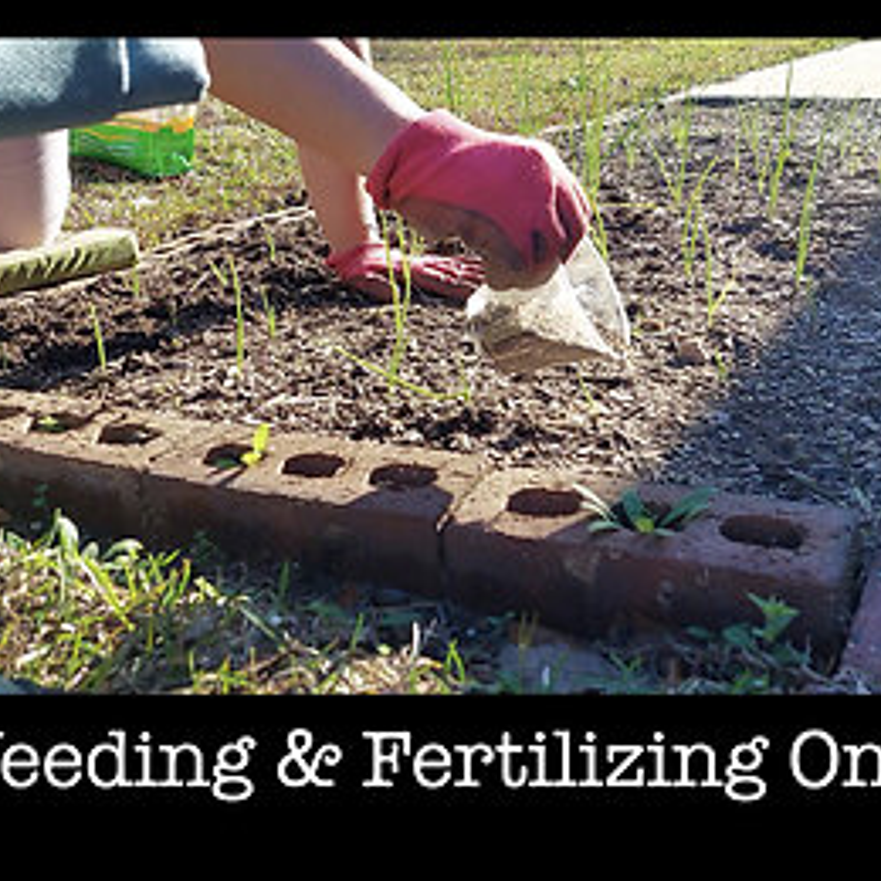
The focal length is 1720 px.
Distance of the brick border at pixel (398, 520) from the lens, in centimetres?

87.4 centimetres

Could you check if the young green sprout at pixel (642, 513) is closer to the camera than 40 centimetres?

nope

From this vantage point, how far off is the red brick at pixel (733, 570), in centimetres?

81.8 centimetres

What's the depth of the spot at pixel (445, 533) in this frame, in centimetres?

86.7 centimetres

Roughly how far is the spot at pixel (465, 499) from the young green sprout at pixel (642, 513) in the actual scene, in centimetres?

9.1 centimetres

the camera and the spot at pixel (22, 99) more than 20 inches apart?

yep

